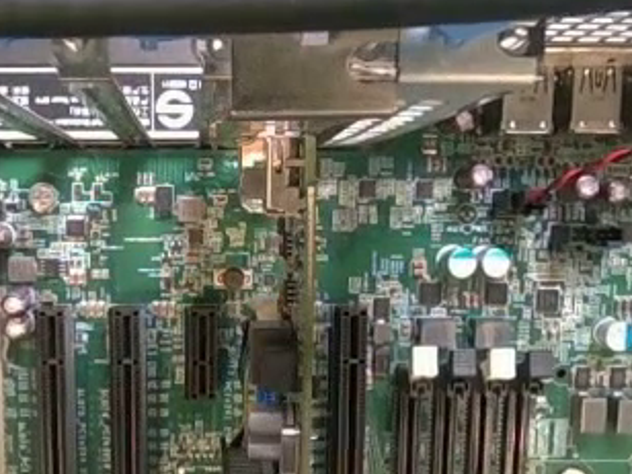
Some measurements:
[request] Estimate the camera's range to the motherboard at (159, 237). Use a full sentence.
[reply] In this image, the depth of the motherboard at (159, 237) is roughly 22.2cm.
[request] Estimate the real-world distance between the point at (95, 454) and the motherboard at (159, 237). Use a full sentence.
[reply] The vector from the point at (95, 454) to the motherboard at (159, 237) has a length of 6.4cm.
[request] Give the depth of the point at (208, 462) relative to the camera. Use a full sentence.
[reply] Relative to the camera, the point at (208, 462) sits at a depth of 22.5cm.
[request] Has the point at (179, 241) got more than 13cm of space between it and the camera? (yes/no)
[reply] yes
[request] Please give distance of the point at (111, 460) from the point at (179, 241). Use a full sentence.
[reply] The real-world distance between the point at (111, 460) and the point at (179, 241) is approximately 6.5cm.
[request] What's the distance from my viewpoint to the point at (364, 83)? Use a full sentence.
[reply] From the lens, the point at (364, 83) is about 12.3cm away.
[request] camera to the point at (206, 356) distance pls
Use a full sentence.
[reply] Seen from the camera, the point at (206, 356) lies at a depth of 22.0cm.
